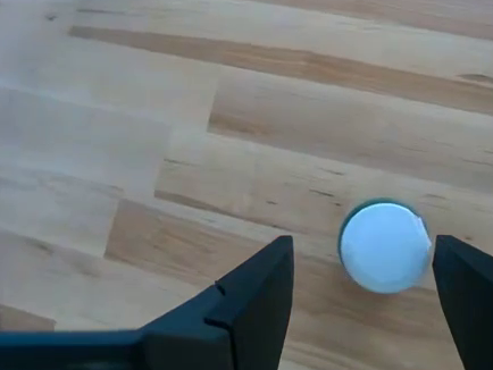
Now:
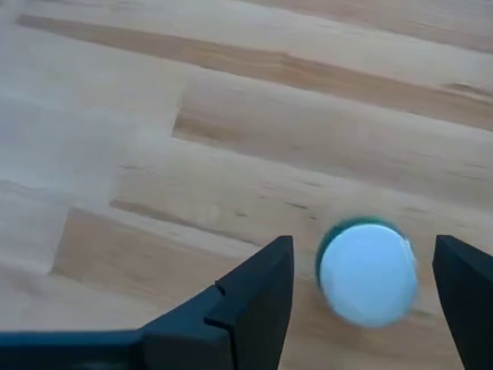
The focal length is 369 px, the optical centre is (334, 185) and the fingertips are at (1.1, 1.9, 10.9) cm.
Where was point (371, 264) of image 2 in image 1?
[386, 238]
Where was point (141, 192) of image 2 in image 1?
[181, 183]
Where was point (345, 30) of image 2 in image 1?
[366, 26]
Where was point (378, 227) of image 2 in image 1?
[394, 206]
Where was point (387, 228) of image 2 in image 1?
[401, 207]
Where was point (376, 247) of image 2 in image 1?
[391, 224]
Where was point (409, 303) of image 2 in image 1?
[423, 270]
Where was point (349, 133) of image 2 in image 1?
[369, 124]
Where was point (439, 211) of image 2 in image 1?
[457, 197]
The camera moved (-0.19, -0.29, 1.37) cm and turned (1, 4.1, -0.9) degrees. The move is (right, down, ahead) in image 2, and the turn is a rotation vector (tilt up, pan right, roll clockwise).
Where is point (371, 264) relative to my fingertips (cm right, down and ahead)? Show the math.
Same point in image 1: (386, 238)
Lens distortion: small
Corrected for the turn = (386, 238) rotated by (-1, -4.1, 0.9) degrees = (359, 245)
Parallax in y = 245 - 264 = -19 px
Pixels from centre = 245 - 185 = 60 px
Depth = (focal length * move down - pixels from centre * move ahead) / parallax = (369 * (-0.29) - 60 * 1.37) / (-19) = (-107.01 - 82.2) / (-19) = -189.21 / (-19) = 10.0 cm
Right of the camera = (x - centre x) * depth / focal length = (371 - 334) * 10.0 / 369 = 1.0 cm
Down from the camera = (y - centre y) * depth / focal length = (264 - 185) * 10.0 / 369 = 2.1 cm
Offset = (right, down, depth) - fingertips = (1.0, 2.1, 10.0) - (1.1, 1.9, 10.9) = (-0.1, 0.2, -0.9) cm
Is that point where the fingertips would close? yes
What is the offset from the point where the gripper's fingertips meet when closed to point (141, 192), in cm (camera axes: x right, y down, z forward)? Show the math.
Same point in image 1: (181, 183)
Lens distortion: small
Corrected for the turn = (181, 183) rotated by (-1, -4.1, 0.9) degrees = (149, 187)
Parallax in x = 149 - 141 = 8 px, too small to triangulate
Depth: about 20.8 cm
Right of the camera = (x - centre x) * depth / focal length = (141 - 334) * 20.8 / 369 = -10.9 cm
Down from the camera = (y - centre y) * depth / focal length = (192 - 185) * 20.8 / 369 = 0.4 cm
Offset = (right, down, depth) - fingertips = (-10.9, 0.4, 20.8) - (1.1, 1.9, 10.9) = (-12.0, -1.5, 9.9) cm
Is that point where the fingertips would close? no
